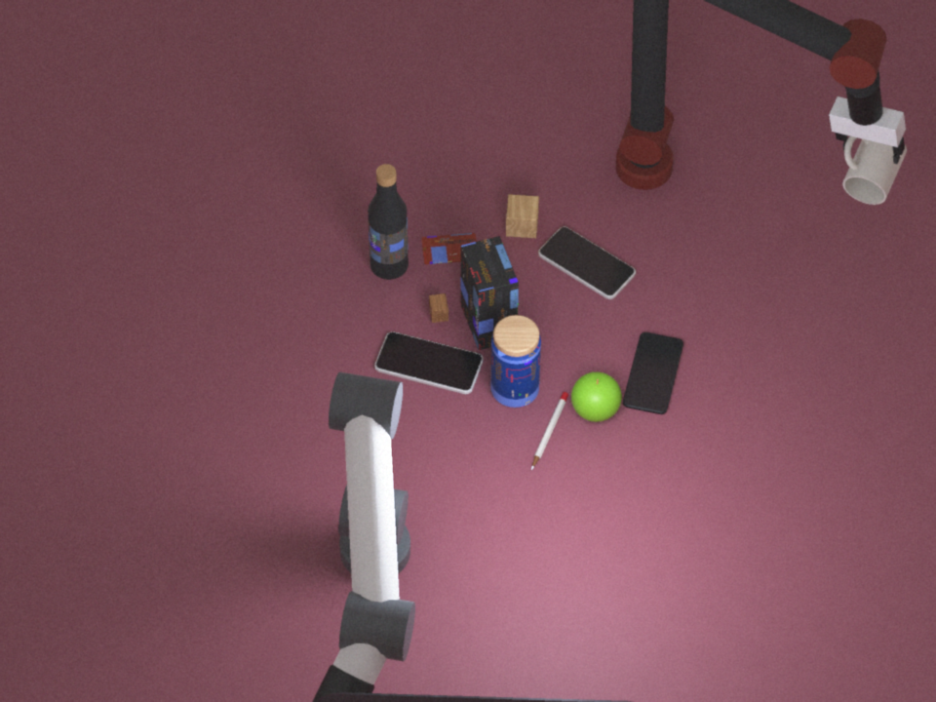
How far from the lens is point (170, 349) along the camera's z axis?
4.48m

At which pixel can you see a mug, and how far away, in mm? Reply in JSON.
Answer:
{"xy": [870, 171], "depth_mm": 4470}

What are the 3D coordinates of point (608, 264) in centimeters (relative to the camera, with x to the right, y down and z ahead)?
(22.0, -13.5, 456.1)

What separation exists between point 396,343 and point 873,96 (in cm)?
81.3

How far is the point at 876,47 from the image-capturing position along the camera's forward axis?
425.5 centimetres

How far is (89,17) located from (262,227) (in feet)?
1.77

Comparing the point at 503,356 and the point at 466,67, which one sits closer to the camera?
the point at 503,356

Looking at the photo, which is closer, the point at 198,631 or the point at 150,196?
the point at 198,631

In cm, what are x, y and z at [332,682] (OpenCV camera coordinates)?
(-17.5, 43.1, 379.1)

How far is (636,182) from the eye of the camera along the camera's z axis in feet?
15.23

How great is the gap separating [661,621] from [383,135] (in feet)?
3.26

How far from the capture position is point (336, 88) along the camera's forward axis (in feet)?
15.68

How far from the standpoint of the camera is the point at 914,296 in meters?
4.54

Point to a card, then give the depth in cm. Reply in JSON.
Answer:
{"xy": [445, 248], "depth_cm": 458.9}

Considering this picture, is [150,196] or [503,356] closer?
[503,356]

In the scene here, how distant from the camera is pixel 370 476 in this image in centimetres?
386.4

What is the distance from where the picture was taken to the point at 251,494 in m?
4.33

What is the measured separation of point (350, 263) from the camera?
4.57 metres

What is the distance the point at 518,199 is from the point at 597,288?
0.632 feet
